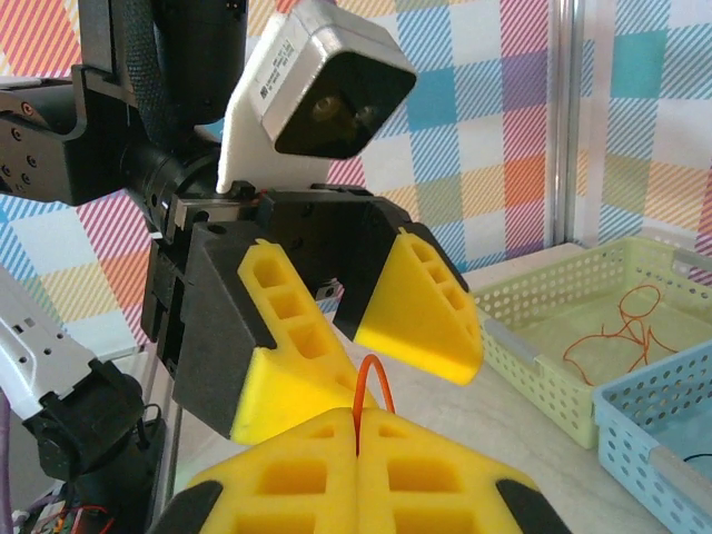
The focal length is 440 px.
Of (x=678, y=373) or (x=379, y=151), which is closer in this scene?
(x=678, y=373)

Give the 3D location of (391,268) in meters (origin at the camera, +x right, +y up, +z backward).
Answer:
(0.017, 0.000, -0.185)

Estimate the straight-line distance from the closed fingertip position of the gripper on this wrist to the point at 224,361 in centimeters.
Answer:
4.6

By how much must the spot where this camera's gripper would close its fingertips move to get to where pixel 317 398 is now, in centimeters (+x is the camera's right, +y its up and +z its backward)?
(-1.0, 0.2, -1.9)

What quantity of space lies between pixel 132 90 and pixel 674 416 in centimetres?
50.7

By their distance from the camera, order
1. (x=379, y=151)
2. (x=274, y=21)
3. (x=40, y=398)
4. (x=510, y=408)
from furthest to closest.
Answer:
1. (x=379, y=151)
2. (x=510, y=408)
3. (x=40, y=398)
4. (x=274, y=21)

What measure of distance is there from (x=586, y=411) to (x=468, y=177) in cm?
48.6

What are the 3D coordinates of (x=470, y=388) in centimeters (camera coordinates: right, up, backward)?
(14.0, -14.2, -51.3)

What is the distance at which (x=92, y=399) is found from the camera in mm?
387

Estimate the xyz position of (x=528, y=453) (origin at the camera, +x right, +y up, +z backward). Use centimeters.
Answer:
(17.2, -17.9, -42.0)

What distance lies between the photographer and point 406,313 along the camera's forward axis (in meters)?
0.182

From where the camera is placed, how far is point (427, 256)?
18.7 cm

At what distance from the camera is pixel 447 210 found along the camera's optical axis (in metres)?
0.792

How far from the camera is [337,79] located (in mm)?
129

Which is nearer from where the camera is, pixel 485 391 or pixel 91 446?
pixel 91 446

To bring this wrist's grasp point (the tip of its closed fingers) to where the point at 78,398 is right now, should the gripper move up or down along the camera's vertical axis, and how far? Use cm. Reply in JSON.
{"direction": "down", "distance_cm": 7.9}

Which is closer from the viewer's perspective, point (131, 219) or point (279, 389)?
point (279, 389)

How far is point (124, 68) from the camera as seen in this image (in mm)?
186

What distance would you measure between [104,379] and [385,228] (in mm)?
344

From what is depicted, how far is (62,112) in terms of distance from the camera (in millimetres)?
211

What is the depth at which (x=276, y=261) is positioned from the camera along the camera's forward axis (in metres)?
0.131

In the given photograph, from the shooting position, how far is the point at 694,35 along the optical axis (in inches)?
21.49

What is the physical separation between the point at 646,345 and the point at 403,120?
46.7 centimetres

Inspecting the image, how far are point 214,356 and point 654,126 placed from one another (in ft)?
2.403

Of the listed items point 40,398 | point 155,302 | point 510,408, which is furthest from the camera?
point 510,408

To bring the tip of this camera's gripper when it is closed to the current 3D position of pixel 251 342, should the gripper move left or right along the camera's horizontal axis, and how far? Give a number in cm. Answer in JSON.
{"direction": "left", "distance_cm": 2.6}

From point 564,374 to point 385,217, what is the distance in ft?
0.971
